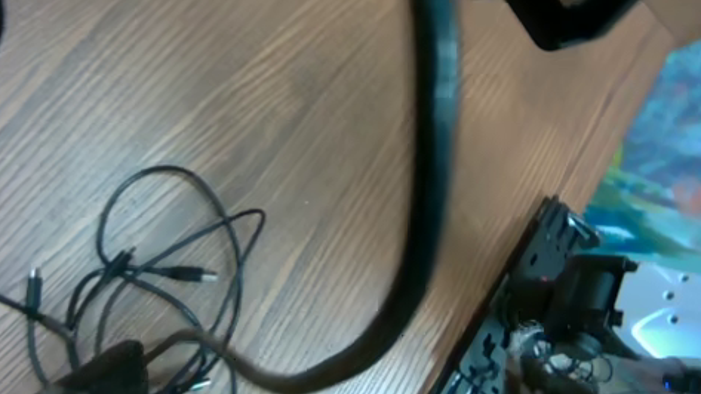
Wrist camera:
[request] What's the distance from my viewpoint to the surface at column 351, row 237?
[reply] 0.500 meters
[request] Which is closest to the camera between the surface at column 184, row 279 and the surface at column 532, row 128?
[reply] The surface at column 184, row 279
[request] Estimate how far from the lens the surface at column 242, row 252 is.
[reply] 0.452 meters
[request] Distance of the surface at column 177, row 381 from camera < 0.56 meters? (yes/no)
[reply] Yes
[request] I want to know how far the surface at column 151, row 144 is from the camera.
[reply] 0.435 meters
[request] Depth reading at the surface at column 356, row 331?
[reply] 0.484 meters
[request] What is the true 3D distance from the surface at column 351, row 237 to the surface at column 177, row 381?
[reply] 0.212 meters
